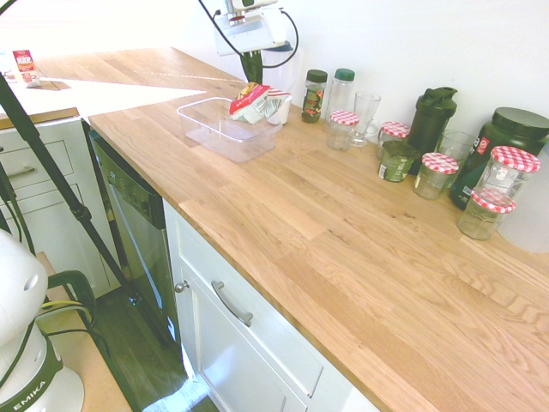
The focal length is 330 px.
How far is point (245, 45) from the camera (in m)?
0.731
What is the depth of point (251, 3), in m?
0.651
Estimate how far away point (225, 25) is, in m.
0.746
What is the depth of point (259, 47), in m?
0.708
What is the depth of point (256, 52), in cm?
73.7
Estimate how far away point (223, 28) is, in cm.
75.9
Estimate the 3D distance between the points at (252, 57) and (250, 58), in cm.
0.7
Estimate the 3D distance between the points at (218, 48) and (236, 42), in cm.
6.9
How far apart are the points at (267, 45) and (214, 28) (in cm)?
16.7
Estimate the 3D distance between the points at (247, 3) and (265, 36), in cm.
6.8
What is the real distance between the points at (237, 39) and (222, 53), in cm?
6.7
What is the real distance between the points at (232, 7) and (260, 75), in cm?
14.8
